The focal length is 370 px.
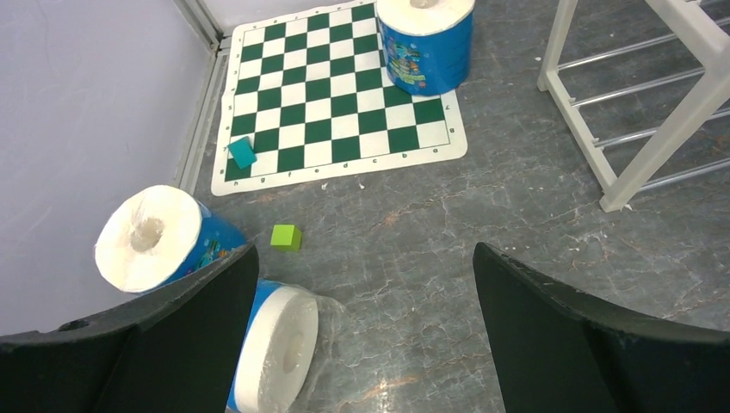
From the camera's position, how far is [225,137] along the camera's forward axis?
52.7 cm

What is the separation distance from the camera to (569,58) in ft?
1.563

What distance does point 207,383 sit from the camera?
10.1cm

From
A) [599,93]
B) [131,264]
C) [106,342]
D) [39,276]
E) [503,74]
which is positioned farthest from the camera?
[503,74]

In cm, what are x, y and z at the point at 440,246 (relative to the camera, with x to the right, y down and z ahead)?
(7.4, 4.1, 40.0)

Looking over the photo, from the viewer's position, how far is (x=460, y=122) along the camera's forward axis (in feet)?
1.520

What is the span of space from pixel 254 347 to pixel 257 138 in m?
0.316

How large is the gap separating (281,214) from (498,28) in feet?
1.291

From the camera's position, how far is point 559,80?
42.4cm

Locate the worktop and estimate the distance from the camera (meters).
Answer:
(448, 258), 0.393 meters

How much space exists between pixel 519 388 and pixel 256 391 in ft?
0.757

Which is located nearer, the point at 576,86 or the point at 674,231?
the point at 674,231

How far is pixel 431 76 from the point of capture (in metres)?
0.455

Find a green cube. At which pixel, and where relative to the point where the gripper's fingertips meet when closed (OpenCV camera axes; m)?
(286, 237), offset (-0.092, 0.014, 0.264)

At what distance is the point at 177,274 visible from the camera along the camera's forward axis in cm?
33.7

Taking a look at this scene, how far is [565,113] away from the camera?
412mm

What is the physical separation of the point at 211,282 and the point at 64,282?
414mm

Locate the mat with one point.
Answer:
(336, 103)

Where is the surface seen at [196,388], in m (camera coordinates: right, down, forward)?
(-0.045, 0.046, 0.095)

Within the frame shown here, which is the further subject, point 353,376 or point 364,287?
point 364,287
